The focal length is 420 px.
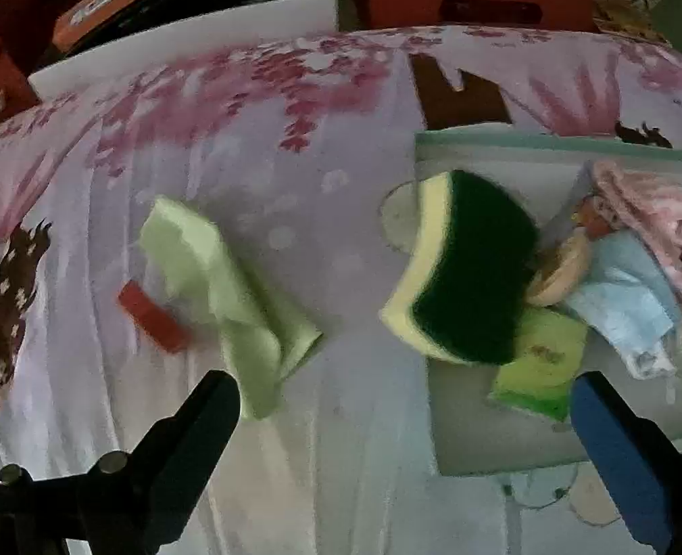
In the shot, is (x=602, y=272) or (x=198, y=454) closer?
(x=198, y=454)

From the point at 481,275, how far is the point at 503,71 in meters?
0.264

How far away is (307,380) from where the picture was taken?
244 mm

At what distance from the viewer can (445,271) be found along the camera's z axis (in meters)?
0.196

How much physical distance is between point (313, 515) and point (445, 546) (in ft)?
0.251

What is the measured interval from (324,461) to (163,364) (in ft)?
0.394

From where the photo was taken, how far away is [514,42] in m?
0.373

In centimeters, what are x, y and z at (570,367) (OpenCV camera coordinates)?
(12.9, 5.4, 20.8)

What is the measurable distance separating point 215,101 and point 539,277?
1.039ft

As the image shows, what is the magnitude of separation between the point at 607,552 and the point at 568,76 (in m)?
0.426

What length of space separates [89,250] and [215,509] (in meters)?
0.217

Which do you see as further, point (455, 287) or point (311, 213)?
point (311, 213)

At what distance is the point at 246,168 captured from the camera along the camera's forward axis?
0.316m

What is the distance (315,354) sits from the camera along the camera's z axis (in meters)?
0.250

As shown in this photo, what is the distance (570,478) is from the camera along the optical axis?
202mm

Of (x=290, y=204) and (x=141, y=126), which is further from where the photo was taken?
(x=141, y=126)

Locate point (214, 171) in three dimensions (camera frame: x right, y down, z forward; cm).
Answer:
(-10.3, -8.3, 31.7)

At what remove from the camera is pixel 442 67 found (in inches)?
14.10

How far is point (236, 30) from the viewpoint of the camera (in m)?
0.390

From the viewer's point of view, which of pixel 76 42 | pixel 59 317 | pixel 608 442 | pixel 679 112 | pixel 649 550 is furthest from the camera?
pixel 76 42

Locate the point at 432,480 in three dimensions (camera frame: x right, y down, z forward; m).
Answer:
(0.048, 0.116, 0.213)

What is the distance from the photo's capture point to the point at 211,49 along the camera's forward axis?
40.2cm

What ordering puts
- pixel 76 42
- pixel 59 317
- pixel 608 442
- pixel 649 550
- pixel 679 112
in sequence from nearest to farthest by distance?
pixel 608 442
pixel 649 550
pixel 59 317
pixel 679 112
pixel 76 42
